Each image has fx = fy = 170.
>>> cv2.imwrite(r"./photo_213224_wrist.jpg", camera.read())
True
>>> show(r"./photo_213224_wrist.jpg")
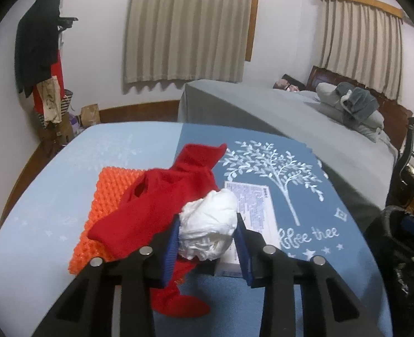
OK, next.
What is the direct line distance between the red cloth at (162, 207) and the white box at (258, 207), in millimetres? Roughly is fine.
The distance is about 103 millimeters.
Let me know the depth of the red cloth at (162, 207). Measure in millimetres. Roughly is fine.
I'd say 111 millimeters.
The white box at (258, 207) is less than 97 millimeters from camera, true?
no
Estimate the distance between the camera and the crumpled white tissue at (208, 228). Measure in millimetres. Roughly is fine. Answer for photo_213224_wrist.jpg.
That's 96 millimeters.
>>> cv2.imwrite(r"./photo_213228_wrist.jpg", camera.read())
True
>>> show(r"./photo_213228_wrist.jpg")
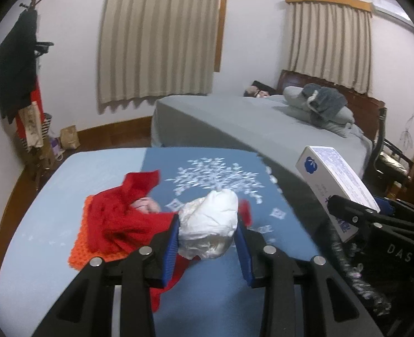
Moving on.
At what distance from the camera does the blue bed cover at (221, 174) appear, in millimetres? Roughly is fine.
The depth is 397 millimeters.
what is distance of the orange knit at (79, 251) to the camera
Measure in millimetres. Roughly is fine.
Around 160 millimeters.
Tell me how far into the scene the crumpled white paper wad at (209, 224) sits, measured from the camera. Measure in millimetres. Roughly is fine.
About 96 millimeters from the camera.
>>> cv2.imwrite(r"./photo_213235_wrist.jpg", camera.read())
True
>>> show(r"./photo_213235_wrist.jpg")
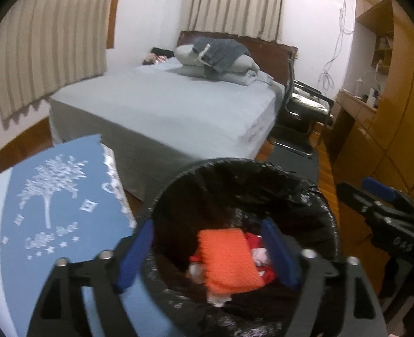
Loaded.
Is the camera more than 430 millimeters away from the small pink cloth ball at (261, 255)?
no
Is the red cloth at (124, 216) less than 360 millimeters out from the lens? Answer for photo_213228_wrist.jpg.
yes
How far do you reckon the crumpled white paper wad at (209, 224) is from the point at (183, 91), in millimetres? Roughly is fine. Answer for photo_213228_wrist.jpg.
About 2306 millimeters apart.
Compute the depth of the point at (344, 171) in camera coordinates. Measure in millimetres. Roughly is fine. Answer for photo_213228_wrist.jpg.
It's 136 millimeters away.
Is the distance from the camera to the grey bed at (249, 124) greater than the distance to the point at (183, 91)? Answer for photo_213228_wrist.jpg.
no
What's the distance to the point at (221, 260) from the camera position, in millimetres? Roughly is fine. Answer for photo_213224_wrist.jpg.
The point at (221, 260) sits about 118 millimeters away.
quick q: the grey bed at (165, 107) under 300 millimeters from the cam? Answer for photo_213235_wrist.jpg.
no
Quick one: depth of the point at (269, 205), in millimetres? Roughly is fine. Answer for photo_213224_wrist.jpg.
Roughly 171 millimeters from the viewpoint.
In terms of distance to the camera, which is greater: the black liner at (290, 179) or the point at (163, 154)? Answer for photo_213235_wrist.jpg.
The point at (163, 154) is deeper.
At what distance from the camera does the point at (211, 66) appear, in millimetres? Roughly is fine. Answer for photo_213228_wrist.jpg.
Approximately 2119 millimeters.
